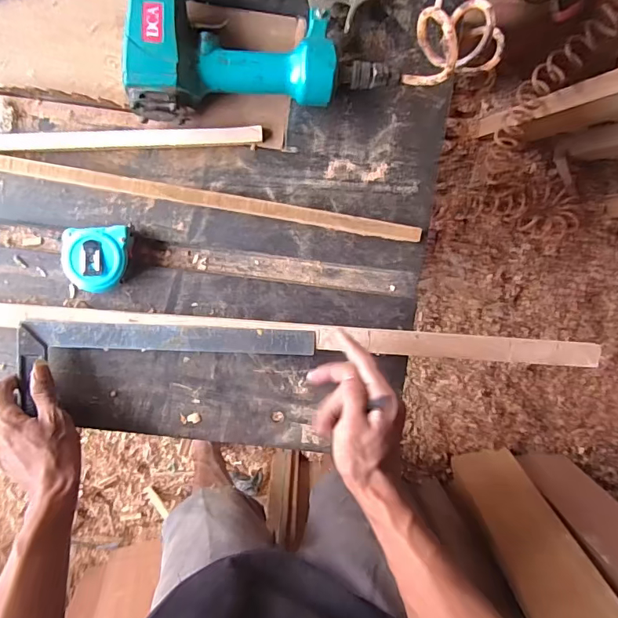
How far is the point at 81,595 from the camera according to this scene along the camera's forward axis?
1157mm

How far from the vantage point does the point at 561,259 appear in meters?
1.26

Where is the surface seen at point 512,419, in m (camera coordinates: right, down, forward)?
(0.543, 0.299, 1.260)

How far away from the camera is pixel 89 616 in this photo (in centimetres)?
104.8

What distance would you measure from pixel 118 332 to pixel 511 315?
1.08m

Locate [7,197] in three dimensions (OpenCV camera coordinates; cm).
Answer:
(-31.1, -11.5, 45.7)

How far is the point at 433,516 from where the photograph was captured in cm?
111.6

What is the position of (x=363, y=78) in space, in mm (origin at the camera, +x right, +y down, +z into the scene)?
(51, -222, 454)

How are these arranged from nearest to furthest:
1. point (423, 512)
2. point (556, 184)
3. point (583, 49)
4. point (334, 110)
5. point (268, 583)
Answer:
point (268, 583)
point (334, 110)
point (583, 49)
point (423, 512)
point (556, 184)

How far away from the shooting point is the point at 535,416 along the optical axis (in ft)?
4.17

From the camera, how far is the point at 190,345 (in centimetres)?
47.4

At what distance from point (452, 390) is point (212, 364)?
90.1 centimetres

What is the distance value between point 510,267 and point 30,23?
3.758ft

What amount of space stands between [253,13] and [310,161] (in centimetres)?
15.5

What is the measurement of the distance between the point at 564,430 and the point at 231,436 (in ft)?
3.59

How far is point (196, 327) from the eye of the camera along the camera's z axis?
1.555 ft

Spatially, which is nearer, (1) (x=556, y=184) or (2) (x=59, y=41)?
(2) (x=59, y=41)

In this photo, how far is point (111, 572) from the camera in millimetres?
1199

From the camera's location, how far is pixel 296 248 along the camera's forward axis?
0.49 meters

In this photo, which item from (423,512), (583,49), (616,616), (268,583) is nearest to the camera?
(268,583)

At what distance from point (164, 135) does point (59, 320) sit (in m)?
0.22

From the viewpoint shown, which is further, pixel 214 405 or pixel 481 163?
pixel 481 163

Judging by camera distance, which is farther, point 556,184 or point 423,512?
point 556,184
